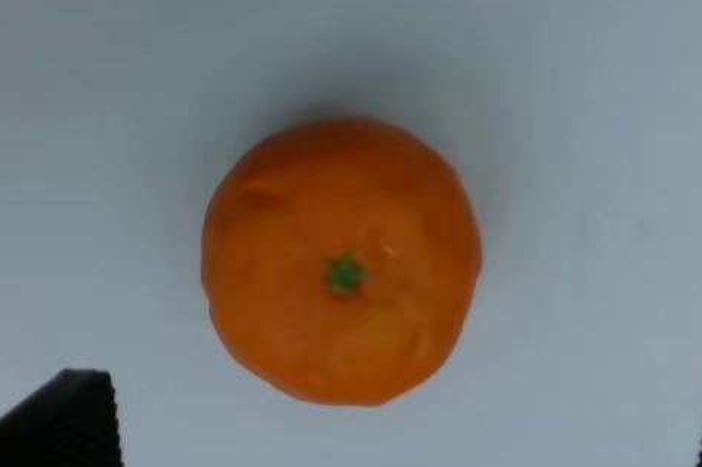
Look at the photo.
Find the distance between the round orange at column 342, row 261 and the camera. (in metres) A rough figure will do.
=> 0.20
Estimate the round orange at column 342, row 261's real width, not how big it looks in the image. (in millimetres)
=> 66
